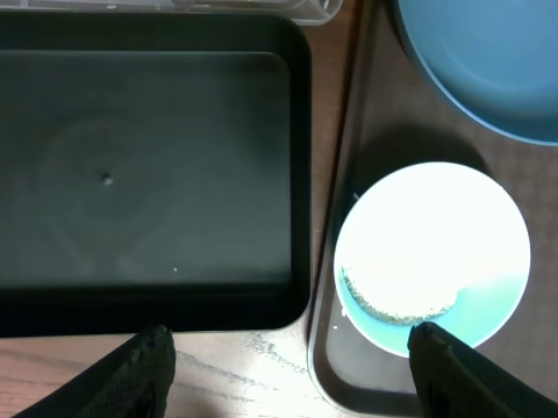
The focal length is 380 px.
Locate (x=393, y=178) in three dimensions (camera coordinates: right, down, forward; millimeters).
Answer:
(68, -18, 221)

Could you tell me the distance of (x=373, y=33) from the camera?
0.829 ft

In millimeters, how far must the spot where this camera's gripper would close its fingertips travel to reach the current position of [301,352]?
197

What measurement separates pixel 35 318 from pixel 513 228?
31.7 cm

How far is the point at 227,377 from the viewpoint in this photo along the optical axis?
27.9cm

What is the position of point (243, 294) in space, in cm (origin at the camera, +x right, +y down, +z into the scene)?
(-2.5, 6.1, 26.9)

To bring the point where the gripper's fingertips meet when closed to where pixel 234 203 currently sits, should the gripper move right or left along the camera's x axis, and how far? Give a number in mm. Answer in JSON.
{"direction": "left", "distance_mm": 32}

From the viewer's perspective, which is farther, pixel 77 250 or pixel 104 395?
pixel 77 250

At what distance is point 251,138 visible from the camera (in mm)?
258

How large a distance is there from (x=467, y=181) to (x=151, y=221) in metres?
0.206

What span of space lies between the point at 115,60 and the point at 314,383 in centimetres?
26.1

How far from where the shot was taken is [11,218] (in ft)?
0.849

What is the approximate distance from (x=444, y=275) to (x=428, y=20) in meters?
0.174

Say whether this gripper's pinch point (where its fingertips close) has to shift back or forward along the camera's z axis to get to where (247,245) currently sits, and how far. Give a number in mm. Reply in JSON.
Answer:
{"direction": "forward", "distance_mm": 171}

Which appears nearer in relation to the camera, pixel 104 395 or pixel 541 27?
pixel 104 395

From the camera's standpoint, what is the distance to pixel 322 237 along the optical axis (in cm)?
26.7

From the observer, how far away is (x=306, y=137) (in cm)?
24.4

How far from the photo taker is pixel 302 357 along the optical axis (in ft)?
0.912

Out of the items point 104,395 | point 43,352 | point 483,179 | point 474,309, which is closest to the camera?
point 104,395

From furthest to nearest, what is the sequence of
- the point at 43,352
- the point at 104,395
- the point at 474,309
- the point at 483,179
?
the point at 43,352 > the point at 474,309 > the point at 483,179 > the point at 104,395

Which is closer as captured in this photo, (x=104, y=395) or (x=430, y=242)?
(x=104, y=395)

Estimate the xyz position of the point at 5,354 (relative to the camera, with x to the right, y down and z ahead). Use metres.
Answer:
(-0.196, 0.105, 0.272)

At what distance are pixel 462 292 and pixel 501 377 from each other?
8.48 inches

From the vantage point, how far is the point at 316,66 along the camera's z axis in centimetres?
25.4

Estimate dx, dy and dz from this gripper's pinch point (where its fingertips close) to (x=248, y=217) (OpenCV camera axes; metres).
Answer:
(-0.023, -0.028, 0.169)

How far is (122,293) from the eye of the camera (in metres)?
0.267

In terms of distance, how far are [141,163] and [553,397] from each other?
1.173 ft
